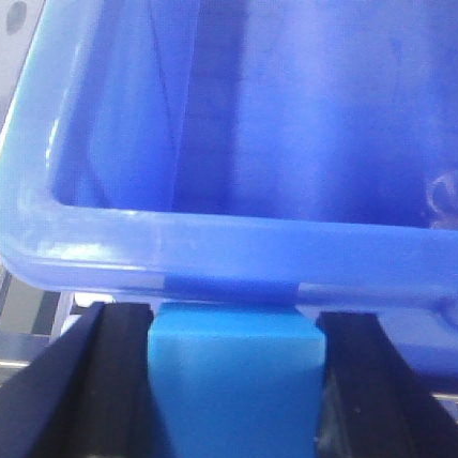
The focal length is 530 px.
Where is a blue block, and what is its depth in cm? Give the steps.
Pixel: (234, 397)
Endpoints: (151, 406), (319, 410)
Size in pixels = √((319 - 151)² + (410 - 406)²) = 168 px
Actual size ≈ 3.2 cm
Depth = focal length × actual size / size in pixels = 530 × 3.2 / 168 = 10.1 cm
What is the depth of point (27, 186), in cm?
13.3
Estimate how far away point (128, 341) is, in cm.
10.0
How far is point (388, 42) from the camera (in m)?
0.38
